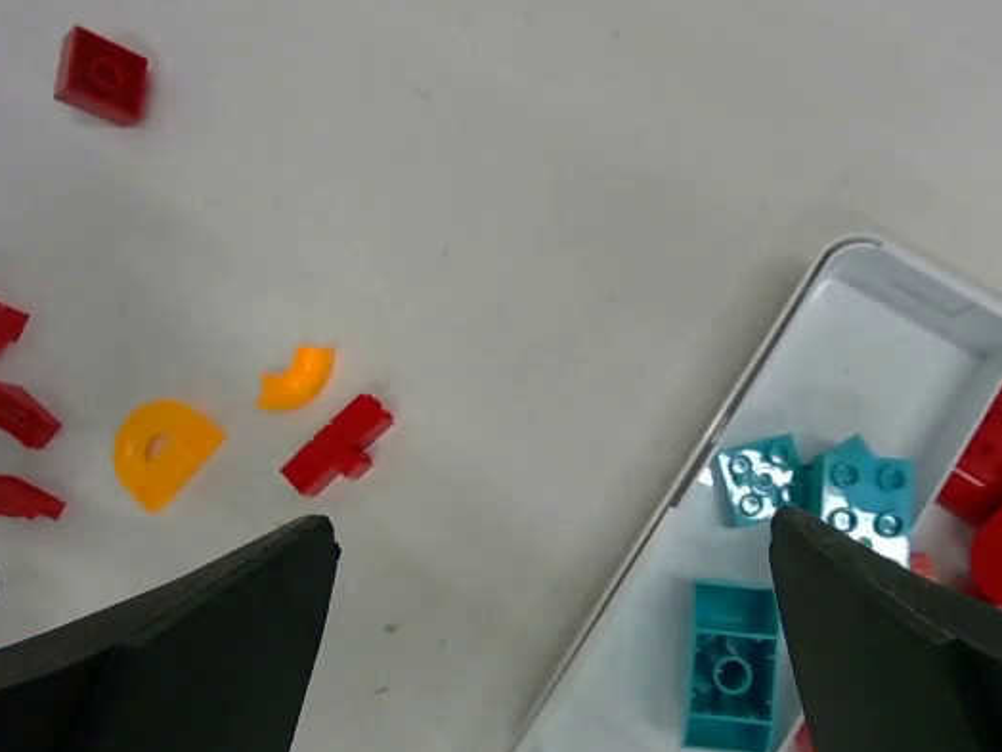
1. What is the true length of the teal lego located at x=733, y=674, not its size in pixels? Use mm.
About 59 millimetres
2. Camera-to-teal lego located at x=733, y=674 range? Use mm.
About 273 millimetres
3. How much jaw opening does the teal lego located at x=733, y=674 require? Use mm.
About 30 millimetres
